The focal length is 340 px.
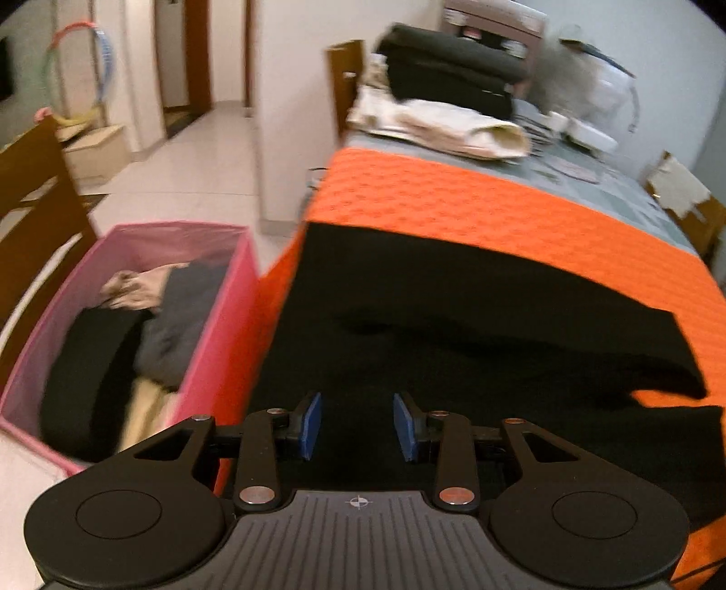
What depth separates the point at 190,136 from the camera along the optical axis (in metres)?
2.255

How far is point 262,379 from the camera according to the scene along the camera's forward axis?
19.4 cm

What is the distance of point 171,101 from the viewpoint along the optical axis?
2605 mm

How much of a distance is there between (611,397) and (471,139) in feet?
1.313

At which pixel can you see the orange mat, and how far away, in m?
(499, 204), 0.389 m

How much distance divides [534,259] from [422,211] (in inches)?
5.18

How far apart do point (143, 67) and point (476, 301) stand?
269.7cm

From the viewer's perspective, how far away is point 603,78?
0.509 metres

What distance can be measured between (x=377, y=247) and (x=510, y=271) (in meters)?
0.122

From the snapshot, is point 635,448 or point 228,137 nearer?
point 635,448

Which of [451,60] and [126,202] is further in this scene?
[126,202]

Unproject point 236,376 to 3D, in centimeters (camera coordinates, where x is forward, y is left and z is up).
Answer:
(43.5, 16.4, -8.0)

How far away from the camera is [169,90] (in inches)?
98.51

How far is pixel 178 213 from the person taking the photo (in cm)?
156.3

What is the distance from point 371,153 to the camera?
432mm

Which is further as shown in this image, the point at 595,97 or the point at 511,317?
the point at 595,97

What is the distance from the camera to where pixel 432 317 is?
0.741ft

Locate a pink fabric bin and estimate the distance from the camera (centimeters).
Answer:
(218, 344), 37.5 centimeters

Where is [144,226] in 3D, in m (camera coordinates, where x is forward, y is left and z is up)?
(0.480, 0.361, 0.153)
